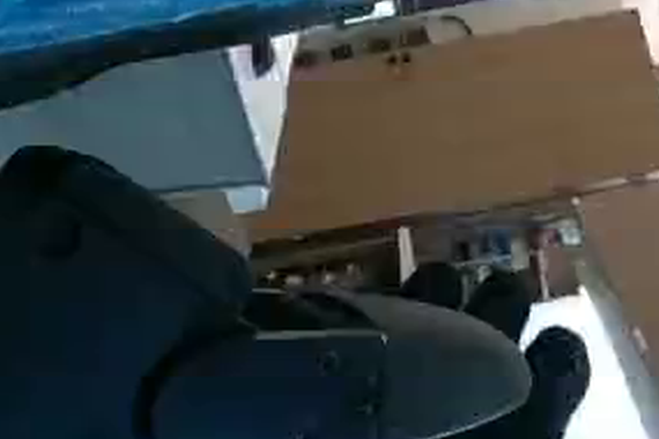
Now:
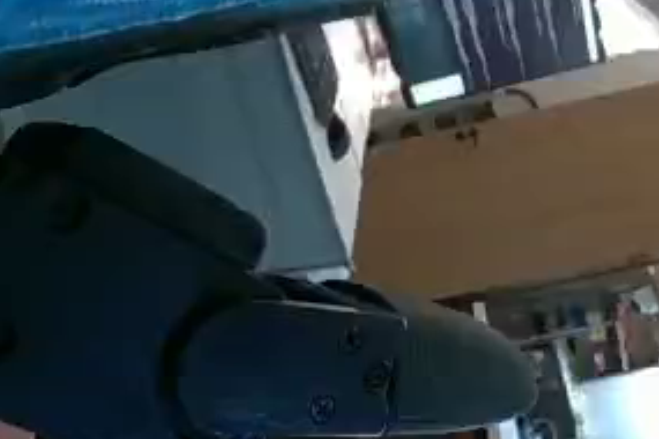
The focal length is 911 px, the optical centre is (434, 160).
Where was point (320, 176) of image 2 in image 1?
[238, 89]
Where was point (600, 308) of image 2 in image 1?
[523, 237]
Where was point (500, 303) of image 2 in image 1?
[425, 230]
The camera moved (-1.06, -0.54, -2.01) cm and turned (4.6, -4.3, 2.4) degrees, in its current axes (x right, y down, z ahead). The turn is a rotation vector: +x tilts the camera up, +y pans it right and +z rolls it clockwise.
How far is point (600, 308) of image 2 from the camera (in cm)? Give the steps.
Same point in image 1: (523, 237)
Lens distortion: small
With the camera's turn undone = (523, 237) rotated by (-4.6, 4.3, -2.4) degrees = (599, 307)
Shift in x = 599 − 600 = -1 px, too small to triangulate
Depth by eye ≈ 328.3 cm
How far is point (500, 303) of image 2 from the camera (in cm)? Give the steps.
Same point in image 1: (425, 230)
Lens distortion: small
With the camera's turn undone = (425, 230) rotated by (-4.6, 4.3, -2.4) degrees = (498, 303)
Shift in x = 498 − 500 = -2 px, too small to triangulate
Depth by eye ≈ 339.0 cm
